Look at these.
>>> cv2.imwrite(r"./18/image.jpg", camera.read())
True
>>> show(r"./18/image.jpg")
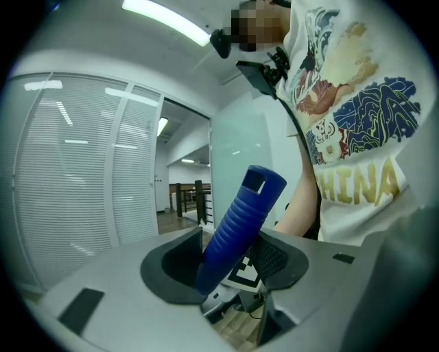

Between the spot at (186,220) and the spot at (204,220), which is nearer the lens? That's the spot at (204,220).
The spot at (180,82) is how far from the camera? About 1.37 m.
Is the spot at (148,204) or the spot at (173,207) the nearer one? The spot at (148,204).
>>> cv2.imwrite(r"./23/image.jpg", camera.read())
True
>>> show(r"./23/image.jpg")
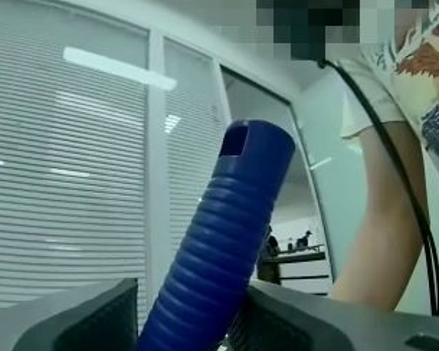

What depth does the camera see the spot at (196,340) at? The spot at (196,340) sits about 0.09 m away.
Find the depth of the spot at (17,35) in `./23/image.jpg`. Roughly 0.63 m.
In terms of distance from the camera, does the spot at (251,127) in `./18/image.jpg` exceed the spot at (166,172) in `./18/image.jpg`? no
